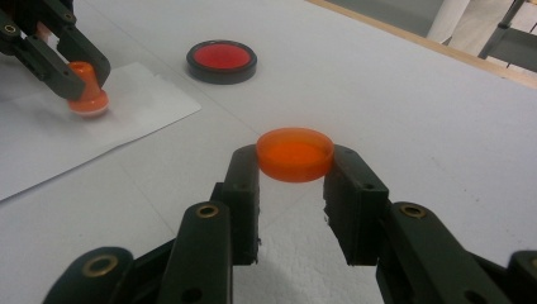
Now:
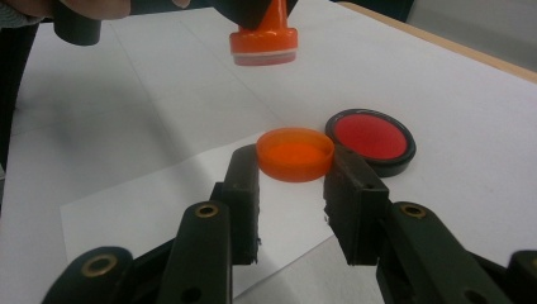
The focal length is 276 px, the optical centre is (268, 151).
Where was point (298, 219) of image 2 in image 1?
[157, 112]
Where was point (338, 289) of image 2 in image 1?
[180, 145]
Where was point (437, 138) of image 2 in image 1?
[281, 59]
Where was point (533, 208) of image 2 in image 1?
[333, 93]
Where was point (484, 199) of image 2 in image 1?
[302, 91]
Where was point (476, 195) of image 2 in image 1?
[297, 89]
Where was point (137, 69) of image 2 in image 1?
hidden
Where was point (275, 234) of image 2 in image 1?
[137, 122]
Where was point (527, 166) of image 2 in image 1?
[339, 71]
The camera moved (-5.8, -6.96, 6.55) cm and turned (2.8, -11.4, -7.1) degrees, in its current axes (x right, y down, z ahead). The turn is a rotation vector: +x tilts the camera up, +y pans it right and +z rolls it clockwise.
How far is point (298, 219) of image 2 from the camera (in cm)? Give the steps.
Same point in image 1: (157, 112)
Lens distortion: small
Corrected for the turn = (157, 112) rotated by (-2.8, 11.4, 7.1) degrees = (222, 118)
Shift in y = 118 - 219 = -101 px
Pixels from centre = 118 - 151 = -33 px
Depth = (focal length * move down - pixels from centre * move ahead) / shift = (276 * (-6.96) - (-33) * 6.55) / (-101) = (-1920.96 - (-216.15)) / (-101) = -1704.81 / (-101) = 16.9 cm
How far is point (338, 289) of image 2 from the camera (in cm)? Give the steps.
Same point in image 1: (180, 145)
Lens distortion: small
Corrected for the turn = (180, 145) rotated by (-2.8, 11.4, 7.1) degrees = (238, 151)
Shift in y = 151 - 289 = -138 px
Pixels from centre = 151 - 151 = 0 px
Depth = (focal length * move down - pixels from centre * move ahead) / shift = (276 * (-6.96) - 0 * 6.55) / (-138) = (-1920.96 - 0) / (-138) = -1920.96 / (-138) = 13.9 cm
